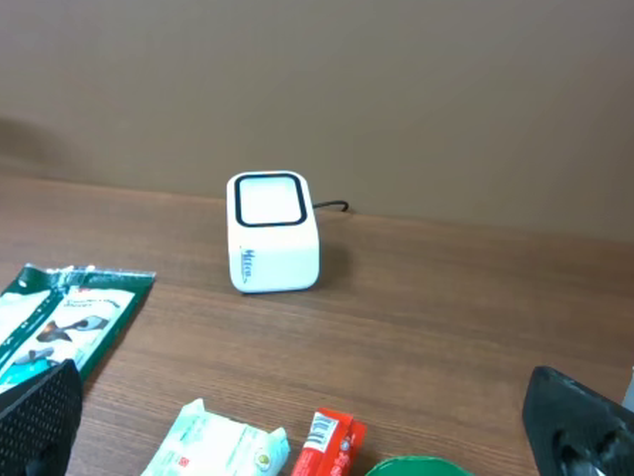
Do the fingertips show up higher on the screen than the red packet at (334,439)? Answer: Yes.
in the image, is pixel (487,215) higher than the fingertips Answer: Yes.
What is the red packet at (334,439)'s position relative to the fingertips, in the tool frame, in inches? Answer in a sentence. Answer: Head 0.7in right, 6.2in down and 4.7in forward.
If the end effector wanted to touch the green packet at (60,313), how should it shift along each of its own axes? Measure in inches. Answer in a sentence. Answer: Move 8.5in left, 6.8in down and 10.2in forward.
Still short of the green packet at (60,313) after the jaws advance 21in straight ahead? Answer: No.
